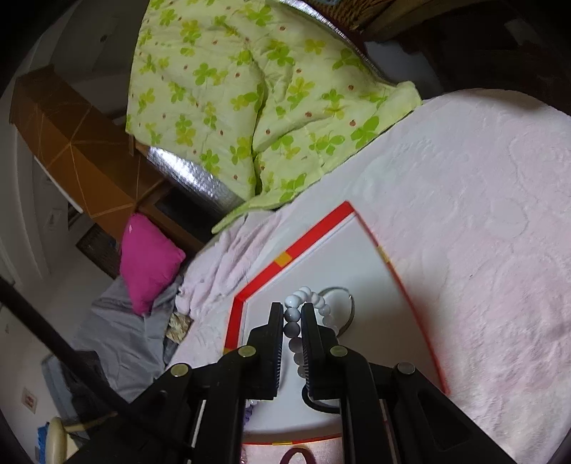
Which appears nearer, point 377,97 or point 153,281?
point 377,97

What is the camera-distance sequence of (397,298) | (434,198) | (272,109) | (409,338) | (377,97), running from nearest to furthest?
(409,338) → (397,298) → (434,198) → (377,97) → (272,109)

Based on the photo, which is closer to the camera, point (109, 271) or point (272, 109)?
point (272, 109)

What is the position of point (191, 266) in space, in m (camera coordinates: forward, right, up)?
(0.768, -0.369, -0.056)

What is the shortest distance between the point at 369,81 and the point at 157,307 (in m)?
1.138

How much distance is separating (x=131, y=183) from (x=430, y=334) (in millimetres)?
1189

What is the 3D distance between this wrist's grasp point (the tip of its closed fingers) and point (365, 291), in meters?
0.116

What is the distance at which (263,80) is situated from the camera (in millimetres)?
613

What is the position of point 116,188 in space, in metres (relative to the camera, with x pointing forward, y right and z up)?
(0.763, -0.816, 0.297)

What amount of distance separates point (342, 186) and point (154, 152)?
970 millimetres

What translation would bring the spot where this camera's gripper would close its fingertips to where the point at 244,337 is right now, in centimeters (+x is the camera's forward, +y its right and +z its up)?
(20.7, -7.5, -10.4)

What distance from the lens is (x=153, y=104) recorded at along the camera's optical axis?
26.28 inches

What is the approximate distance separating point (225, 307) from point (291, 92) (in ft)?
2.333

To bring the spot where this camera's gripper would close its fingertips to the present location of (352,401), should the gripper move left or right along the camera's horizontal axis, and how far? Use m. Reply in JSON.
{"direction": "right", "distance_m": 0.018}

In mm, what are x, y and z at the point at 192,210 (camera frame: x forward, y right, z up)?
(1034, -496, 211)

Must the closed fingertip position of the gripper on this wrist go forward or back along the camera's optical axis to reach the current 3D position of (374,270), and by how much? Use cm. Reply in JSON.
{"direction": "forward", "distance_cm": 9.2}

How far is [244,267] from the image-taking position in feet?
1.837

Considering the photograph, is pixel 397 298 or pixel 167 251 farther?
pixel 167 251

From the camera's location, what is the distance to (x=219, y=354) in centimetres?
37.2

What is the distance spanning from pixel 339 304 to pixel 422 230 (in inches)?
4.83

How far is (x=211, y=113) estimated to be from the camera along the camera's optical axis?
0.668 m

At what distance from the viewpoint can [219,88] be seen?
1.959 feet

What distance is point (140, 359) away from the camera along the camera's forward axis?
0.630 m

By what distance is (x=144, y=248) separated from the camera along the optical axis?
0.777 meters

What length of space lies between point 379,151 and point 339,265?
28.3 cm

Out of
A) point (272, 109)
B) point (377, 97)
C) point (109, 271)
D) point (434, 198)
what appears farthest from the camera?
point (109, 271)

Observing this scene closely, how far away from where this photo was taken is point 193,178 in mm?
962
